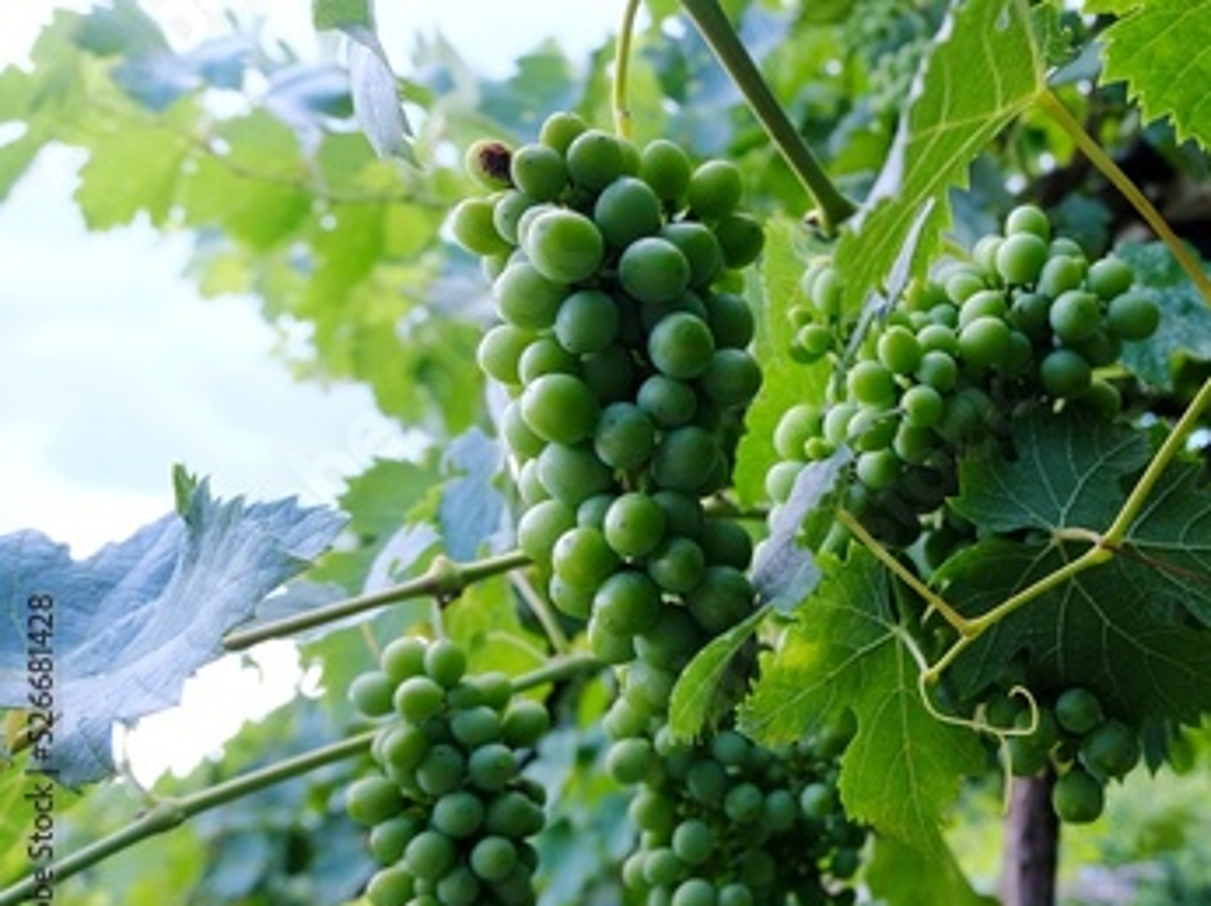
> What gripper opening do I need for the grape bunch at (621,372)? Tell me briefly.
It measures about 7.6 cm.
> Tell me the actual length of the grape bunch at (621,372). Tell me briefly.
It's 16.1 cm long.
> depth of the grape leaf at (1163,533)
Tell me briefly.
Approximately 71.0 cm.
> depth from camera for the grape bunch at (621,372)
Tell me briefly.
I'd say 68.2 cm.
